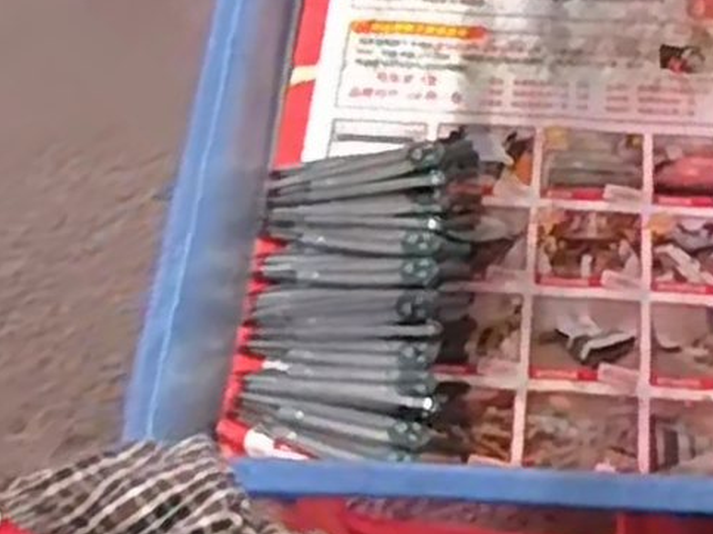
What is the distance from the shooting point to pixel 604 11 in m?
0.591

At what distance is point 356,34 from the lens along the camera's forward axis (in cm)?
60.8

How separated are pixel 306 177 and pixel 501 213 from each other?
0.346ft

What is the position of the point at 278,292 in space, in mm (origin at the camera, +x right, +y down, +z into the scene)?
(-37, 12, 551)

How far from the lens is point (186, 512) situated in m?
0.317

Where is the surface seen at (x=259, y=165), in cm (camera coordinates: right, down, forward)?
(-5.0, -5.5, 58.0)

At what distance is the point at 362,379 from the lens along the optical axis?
0.525 m

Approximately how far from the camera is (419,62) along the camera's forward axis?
0.597 metres

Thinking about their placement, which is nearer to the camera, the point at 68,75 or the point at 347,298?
the point at 347,298

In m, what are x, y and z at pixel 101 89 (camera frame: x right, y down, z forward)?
(-0.276, -0.198, 1.201)

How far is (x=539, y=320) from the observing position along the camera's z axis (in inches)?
20.81

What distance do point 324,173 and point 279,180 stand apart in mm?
24

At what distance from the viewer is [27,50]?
1213 millimetres

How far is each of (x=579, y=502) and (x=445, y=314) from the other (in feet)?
0.463

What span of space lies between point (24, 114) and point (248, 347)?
2.462 feet

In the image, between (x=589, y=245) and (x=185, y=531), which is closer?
(x=185, y=531)

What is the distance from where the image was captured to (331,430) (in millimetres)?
518

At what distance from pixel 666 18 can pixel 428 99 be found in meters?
0.145

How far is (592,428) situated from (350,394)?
4.57 inches

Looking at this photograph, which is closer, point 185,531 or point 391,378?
point 185,531

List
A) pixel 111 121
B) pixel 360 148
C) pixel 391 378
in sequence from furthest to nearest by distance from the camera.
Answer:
pixel 111 121
pixel 360 148
pixel 391 378

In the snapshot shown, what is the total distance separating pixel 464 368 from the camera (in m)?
0.526

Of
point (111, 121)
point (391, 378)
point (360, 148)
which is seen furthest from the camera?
point (111, 121)
